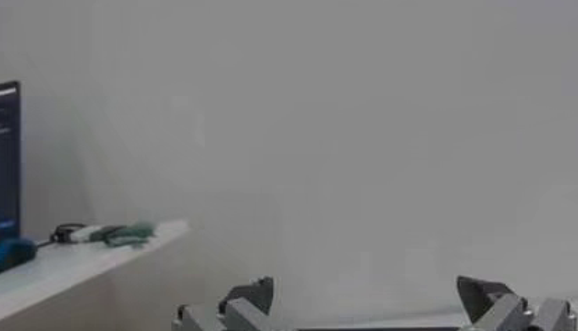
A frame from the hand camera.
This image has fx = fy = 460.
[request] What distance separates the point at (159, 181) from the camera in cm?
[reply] 76.8
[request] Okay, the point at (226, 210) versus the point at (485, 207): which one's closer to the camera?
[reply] point at (485, 207)
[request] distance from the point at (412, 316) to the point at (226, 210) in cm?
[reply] 33.1
